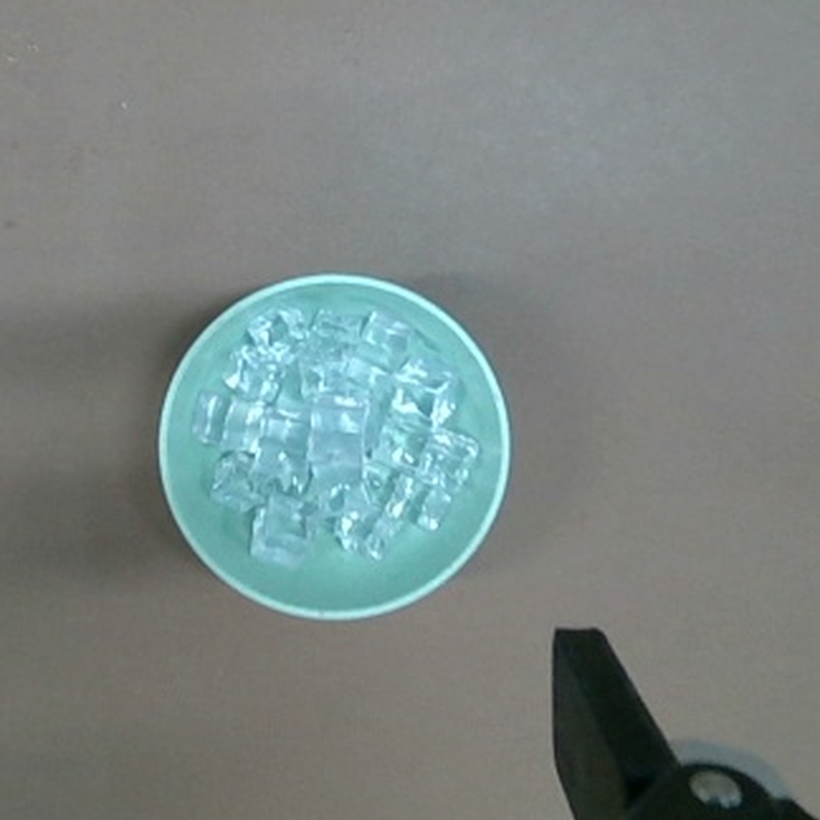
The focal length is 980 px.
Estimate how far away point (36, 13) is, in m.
0.41
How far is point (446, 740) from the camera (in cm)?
43.9
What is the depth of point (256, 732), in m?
0.44
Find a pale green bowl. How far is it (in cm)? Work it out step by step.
Location: (337, 583)
Edge pixels: (160, 447), (507, 447)
Size in pixels = 507 − 160 = 347 px
True size ≈ 13.4 cm
Distance from the camera = focal length × true size / size in pixels = 980 × 13.4 / 347 = 37.8 cm
